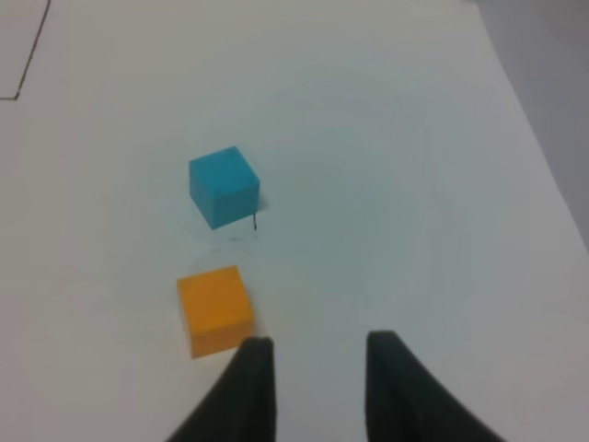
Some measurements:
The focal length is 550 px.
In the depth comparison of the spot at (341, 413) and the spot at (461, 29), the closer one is the spot at (341, 413).
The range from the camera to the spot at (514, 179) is 50.4 centimeters.
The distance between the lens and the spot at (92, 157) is 46.8 centimeters.
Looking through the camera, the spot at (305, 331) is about 39.0 centimeters away.
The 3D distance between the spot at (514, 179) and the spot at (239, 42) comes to 31.0 centimeters.
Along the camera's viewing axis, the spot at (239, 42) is 58.9 centimeters out.
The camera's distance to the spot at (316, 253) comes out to 43.2 centimeters.
